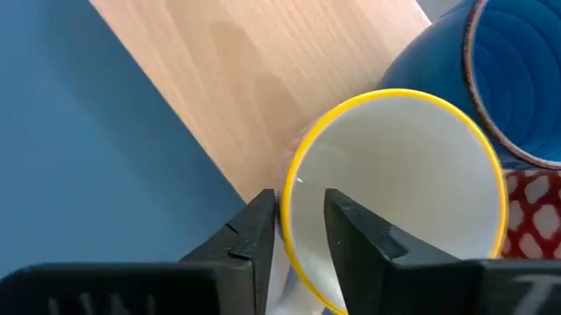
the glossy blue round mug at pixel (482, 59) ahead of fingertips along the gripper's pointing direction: 8.7 cm
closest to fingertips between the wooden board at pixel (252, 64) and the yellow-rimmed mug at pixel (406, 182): The yellow-rimmed mug
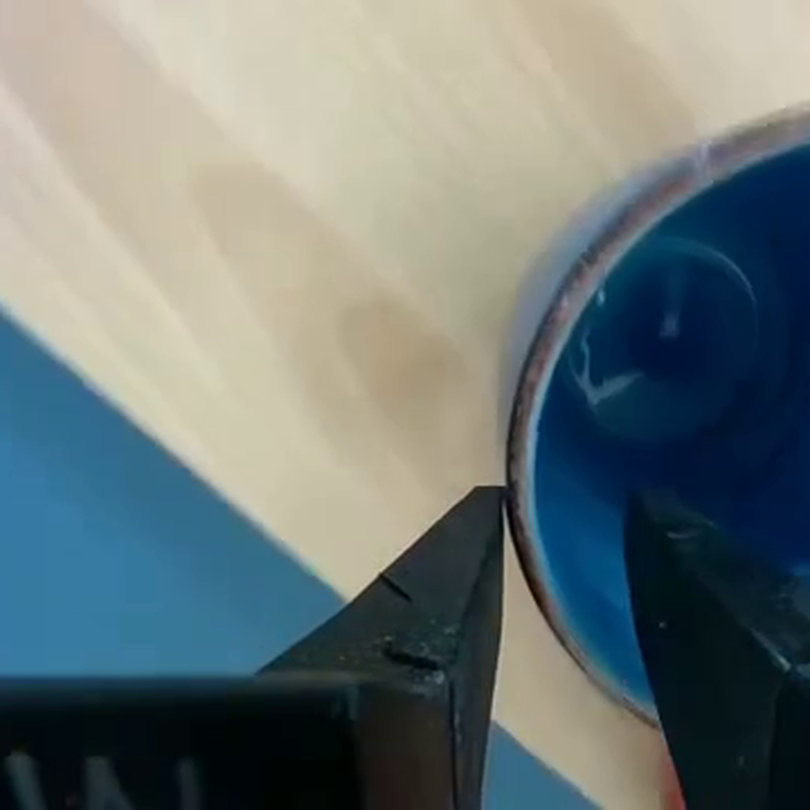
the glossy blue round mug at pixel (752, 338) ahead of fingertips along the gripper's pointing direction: 8.2 cm
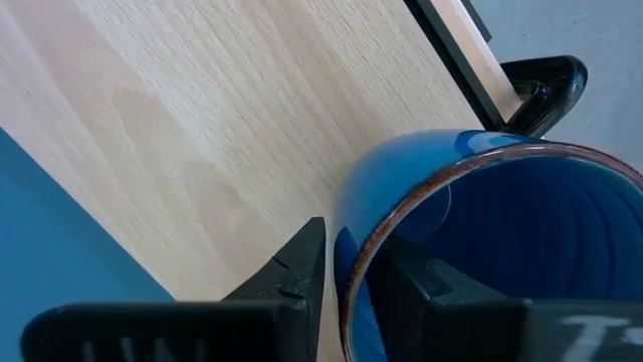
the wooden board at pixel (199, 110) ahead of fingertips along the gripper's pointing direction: 7.0 cm
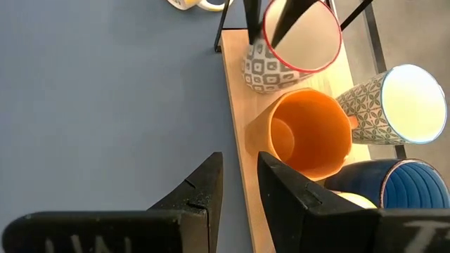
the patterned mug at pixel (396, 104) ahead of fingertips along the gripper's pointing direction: 13.0 cm
